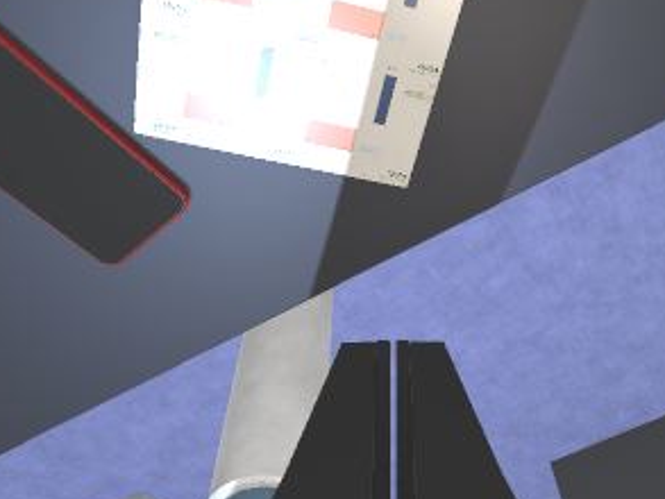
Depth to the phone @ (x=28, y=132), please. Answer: ~14.2 in
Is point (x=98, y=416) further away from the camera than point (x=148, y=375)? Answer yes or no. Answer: yes
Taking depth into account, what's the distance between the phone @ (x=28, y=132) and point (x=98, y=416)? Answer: ~54.4 in
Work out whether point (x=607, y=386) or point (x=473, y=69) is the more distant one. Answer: point (x=607, y=386)
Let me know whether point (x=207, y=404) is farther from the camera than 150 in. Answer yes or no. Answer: no
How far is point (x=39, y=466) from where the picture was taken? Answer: ~67.4 in
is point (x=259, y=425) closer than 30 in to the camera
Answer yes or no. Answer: yes
